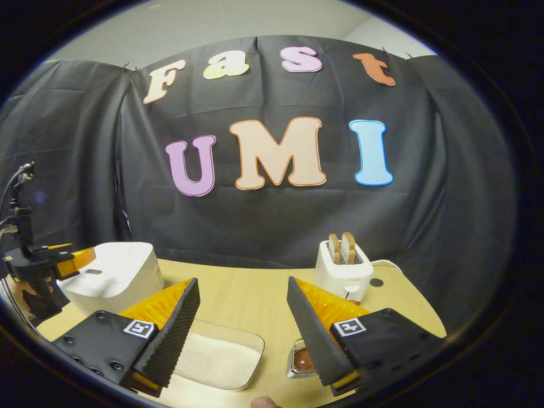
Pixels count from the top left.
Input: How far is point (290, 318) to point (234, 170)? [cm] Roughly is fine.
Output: 64 cm
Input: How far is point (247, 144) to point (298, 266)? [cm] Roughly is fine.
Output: 63 cm
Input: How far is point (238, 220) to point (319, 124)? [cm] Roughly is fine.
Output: 58 cm
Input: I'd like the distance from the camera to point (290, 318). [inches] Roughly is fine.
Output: 16 in
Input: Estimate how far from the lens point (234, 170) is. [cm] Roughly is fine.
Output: 73 cm
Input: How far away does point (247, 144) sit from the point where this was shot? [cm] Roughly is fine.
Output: 70 cm
